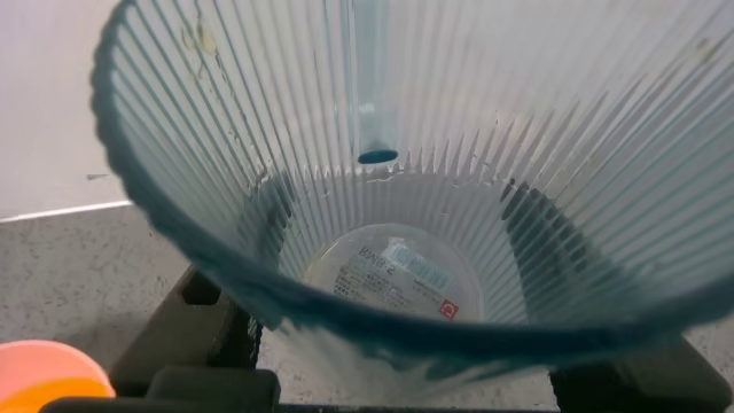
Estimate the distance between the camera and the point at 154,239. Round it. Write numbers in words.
thirty-three centimetres
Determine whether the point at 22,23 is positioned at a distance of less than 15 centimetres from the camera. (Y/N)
N
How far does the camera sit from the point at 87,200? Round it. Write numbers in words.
thirty-four centimetres
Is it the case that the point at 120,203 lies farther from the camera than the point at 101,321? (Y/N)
Y
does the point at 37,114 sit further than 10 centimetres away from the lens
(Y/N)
Y
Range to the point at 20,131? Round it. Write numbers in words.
twenty-eight centimetres
